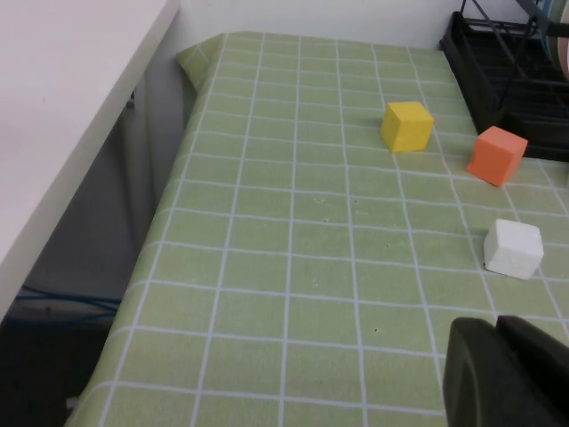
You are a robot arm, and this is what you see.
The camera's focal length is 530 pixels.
* **measured depth of the yellow cube:** 52.5 cm.
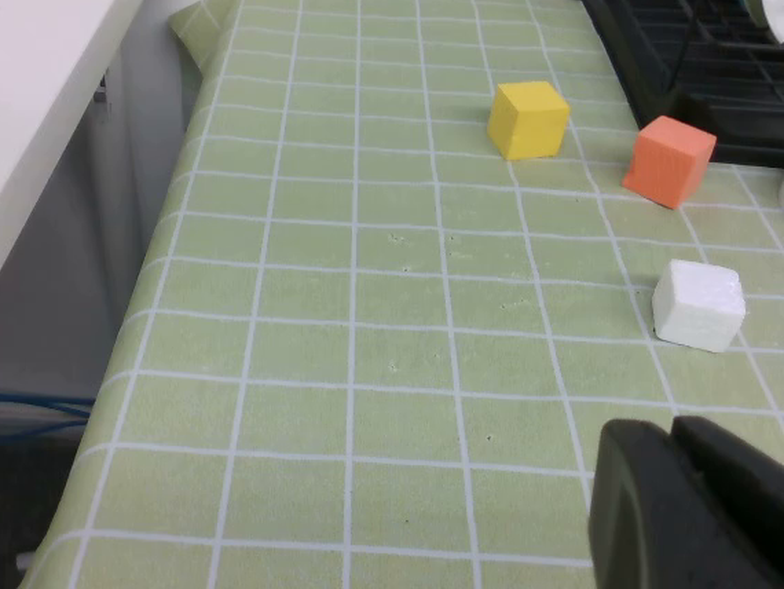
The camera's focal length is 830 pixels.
* **measured depth of the orange cube @ column 671, row 152:** 49.5 cm.
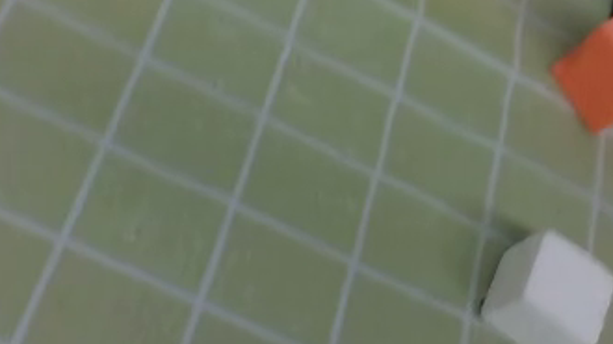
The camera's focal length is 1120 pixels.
* **measured depth of the white cube:** 40.0 cm.
